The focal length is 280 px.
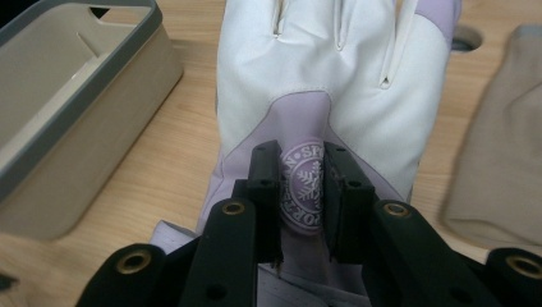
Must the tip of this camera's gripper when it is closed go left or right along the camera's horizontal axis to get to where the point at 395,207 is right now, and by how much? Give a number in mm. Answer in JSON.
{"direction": "right", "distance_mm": 23}

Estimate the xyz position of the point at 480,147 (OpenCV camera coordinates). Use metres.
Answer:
(0.179, -0.005, 0.235)

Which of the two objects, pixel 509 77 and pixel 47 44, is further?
pixel 47 44

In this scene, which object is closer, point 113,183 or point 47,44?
point 113,183

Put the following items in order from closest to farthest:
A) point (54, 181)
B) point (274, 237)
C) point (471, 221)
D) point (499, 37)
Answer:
point (274, 237) < point (471, 221) < point (54, 181) < point (499, 37)

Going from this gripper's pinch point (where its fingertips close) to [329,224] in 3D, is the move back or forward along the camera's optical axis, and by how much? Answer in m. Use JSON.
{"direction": "back", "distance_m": 0.027}

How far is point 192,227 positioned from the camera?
0.244 meters

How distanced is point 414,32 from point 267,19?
69 mm

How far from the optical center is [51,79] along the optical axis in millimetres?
374

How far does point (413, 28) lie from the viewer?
0.128 meters

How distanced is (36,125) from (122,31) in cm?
16.5

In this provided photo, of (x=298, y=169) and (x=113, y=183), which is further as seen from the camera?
(x=113, y=183)

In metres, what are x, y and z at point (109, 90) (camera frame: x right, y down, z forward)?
(-0.150, -0.059, 0.257)

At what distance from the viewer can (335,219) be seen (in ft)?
0.261

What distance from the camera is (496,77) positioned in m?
0.268

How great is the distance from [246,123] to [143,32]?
22.1cm

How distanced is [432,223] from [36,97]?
1.554 feet

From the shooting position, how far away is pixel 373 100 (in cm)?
13.1

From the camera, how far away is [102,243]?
0.823 ft

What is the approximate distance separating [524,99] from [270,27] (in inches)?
10.14

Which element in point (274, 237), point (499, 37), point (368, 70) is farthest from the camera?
point (499, 37)

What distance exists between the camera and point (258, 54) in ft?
0.369

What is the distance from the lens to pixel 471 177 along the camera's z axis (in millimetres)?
224

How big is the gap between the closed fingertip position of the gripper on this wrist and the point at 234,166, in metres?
0.028

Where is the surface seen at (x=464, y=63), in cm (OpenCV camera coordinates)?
(20.3, -9.4, 28.8)

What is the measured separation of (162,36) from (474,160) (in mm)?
327

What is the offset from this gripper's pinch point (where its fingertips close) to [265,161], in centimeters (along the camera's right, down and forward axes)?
(-1.1, -0.4, -2.3)
